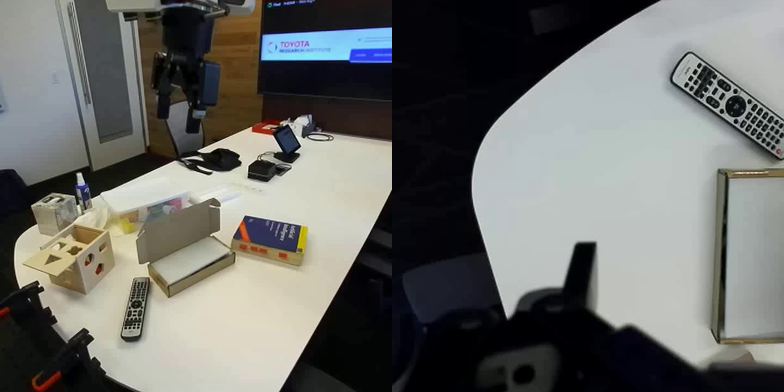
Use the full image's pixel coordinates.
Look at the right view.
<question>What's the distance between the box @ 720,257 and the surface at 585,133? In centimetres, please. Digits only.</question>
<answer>26.3</answer>
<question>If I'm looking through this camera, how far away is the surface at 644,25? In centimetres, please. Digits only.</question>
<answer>65.1</answer>
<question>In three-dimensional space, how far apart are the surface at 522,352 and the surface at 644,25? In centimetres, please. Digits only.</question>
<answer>61.0</answer>
